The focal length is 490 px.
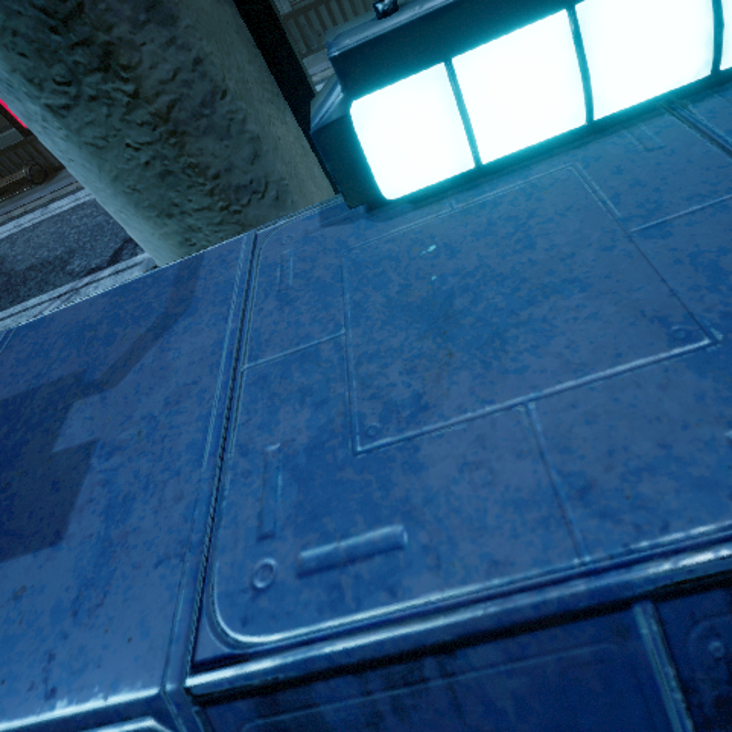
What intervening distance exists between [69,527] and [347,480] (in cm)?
62

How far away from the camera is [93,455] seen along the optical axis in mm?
1188

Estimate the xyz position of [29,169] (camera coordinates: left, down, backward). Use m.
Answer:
(6.95, -4.12, -10.27)

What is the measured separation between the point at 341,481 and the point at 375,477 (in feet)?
0.21

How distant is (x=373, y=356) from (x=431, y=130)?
57 cm

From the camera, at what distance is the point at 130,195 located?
1915 mm

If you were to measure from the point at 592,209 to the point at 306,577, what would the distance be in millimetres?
916

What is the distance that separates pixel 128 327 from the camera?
1480mm

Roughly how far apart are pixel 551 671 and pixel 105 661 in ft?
2.27

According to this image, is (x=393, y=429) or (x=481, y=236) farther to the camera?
(x=481, y=236)

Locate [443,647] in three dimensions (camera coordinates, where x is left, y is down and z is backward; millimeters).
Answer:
(-108, 376, -692)

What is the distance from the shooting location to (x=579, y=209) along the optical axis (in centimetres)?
103

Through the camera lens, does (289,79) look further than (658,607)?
Yes

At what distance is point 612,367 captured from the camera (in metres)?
0.78

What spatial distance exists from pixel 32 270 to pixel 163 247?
7.08 metres

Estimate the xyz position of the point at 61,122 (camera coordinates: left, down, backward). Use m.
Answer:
(1.05, -0.85, -1.69)

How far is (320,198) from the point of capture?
2.55 m

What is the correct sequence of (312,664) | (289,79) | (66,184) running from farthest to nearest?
(66,184) → (289,79) → (312,664)

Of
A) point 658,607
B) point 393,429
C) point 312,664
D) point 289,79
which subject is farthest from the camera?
point 289,79

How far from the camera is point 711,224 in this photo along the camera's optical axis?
0.86m

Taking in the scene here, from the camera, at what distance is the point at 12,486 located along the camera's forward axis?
48.8 inches

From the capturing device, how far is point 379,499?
2.71 ft

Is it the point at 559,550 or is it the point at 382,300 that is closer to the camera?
the point at 559,550
